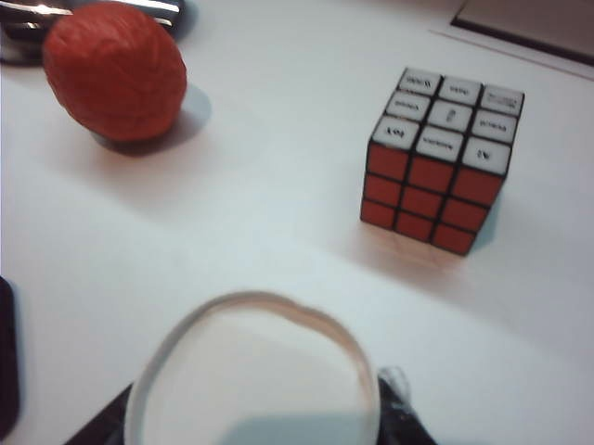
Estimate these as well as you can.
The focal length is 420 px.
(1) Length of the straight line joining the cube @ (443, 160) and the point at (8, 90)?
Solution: 11.9 inches.
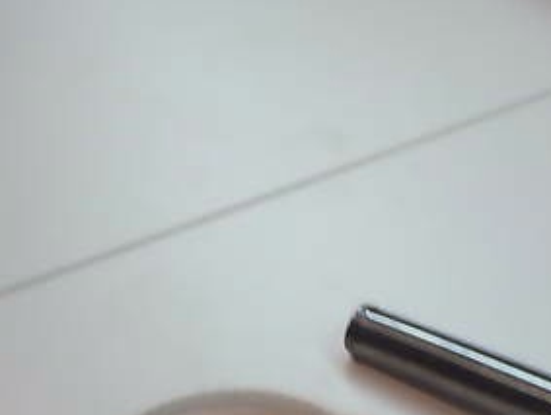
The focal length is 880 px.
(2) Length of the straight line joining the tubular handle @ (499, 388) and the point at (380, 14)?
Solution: 11.8 inches.
